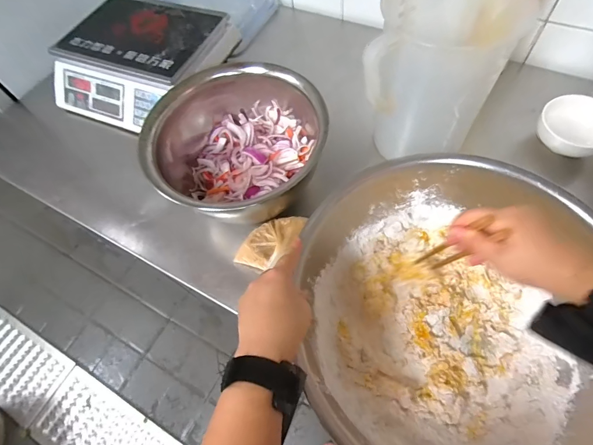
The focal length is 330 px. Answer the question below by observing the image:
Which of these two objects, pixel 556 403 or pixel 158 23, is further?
pixel 158 23

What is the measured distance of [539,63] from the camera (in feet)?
2.30

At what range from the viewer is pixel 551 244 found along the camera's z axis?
0.923 ft

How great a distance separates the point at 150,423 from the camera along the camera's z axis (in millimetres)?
1211

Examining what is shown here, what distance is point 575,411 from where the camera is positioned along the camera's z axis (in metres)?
0.38

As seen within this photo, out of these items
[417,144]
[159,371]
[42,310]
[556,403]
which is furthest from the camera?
[42,310]

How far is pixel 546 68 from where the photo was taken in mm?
700

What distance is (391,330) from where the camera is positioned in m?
0.49

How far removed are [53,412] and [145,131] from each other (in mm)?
1331

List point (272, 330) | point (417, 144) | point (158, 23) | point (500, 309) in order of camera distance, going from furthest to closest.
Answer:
1. point (158, 23)
2. point (417, 144)
3. point (500, 309)
4. point (272, 330)

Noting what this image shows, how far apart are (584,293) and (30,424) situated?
1.72m

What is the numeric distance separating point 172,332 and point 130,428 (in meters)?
0.33

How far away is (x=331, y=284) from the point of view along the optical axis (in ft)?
1.65

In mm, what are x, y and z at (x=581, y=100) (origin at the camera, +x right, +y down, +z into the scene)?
(516, -221, 585)

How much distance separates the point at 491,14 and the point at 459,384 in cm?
50.0

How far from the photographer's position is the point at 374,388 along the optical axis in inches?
17.09

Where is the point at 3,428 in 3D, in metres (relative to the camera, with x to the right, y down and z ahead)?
(-1.114, 0.783, 1.326)

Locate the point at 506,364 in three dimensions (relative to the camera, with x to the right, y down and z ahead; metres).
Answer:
(0.288, 0.195, 0.452)

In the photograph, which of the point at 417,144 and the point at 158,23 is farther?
the point at 158,23

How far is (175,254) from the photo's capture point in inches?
24.11

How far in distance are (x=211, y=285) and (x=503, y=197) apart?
0.47 m

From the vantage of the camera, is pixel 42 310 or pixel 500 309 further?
pixel 42 310

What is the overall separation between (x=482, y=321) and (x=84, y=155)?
1097 millimetres
